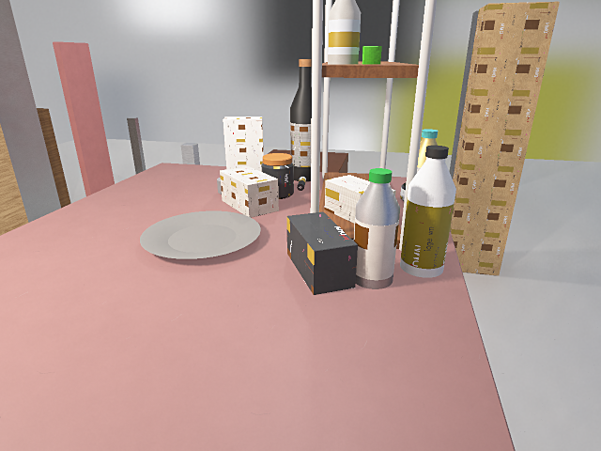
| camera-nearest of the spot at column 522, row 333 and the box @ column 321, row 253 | The box @ column 321, row 253 |
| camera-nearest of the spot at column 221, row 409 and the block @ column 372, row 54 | The spot at column 221, row 409 |
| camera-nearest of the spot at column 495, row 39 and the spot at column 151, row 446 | The spot at column 151, row 446 |
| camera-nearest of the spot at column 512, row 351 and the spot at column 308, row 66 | The spot at column 308, row 66 |
